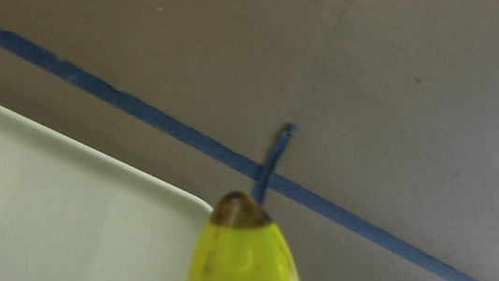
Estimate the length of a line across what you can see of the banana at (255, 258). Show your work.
Real span ≈ 3.0 cm
Opposite edges: (193, 258), (292, 258)
Span in the image = 292 - 193 = 99 px
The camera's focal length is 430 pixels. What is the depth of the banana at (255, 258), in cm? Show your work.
Depth = focal length × real span / span in the image = 430 × 3.0 / 99 = 13.0 cm
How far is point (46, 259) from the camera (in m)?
0.223
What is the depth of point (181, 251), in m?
0.244
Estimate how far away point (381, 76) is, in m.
0.293
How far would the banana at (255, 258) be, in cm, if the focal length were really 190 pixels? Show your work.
Depth = focal length × real span / span in the image = 190 × 3.0 / 99 = 5.8 cm
